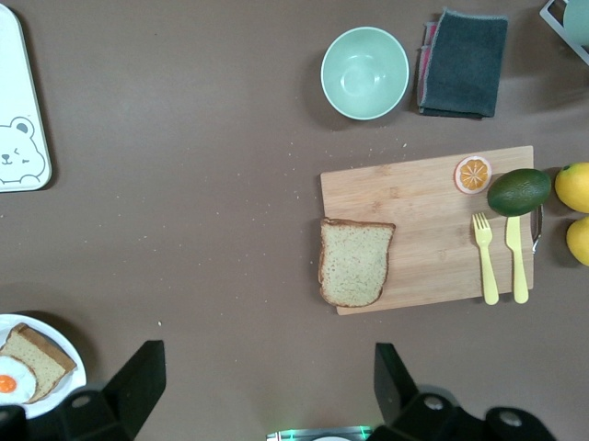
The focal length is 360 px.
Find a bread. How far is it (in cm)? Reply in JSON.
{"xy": [354, 247], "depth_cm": 55.5}
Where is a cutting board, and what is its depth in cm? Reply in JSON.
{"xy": [434, 264], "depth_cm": 57.9}
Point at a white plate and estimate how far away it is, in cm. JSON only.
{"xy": [75, 380], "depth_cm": 60.6}
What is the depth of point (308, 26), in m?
0.521
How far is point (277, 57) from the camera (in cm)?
52.9
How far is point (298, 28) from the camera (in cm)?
52.1
